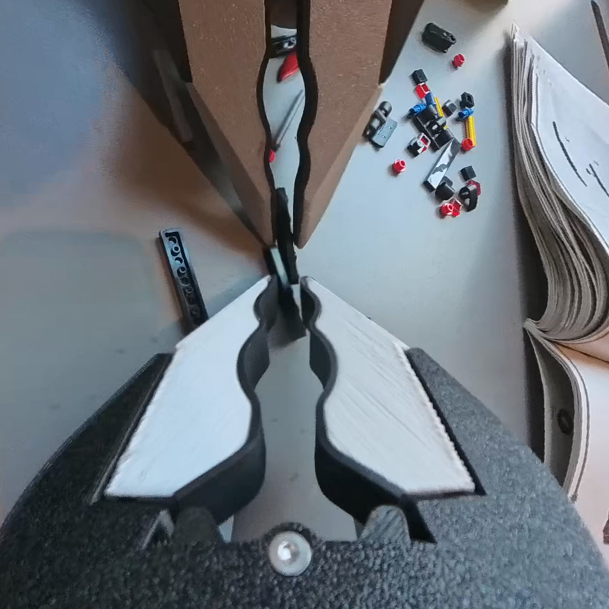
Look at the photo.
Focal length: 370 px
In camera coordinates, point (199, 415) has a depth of 76 millimeters.
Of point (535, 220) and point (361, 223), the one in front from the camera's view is point (361, 223).
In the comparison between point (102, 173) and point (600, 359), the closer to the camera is point (102, 173).
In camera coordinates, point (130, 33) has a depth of 154 millimeters.
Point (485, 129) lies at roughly 265 millimeters from the camera.
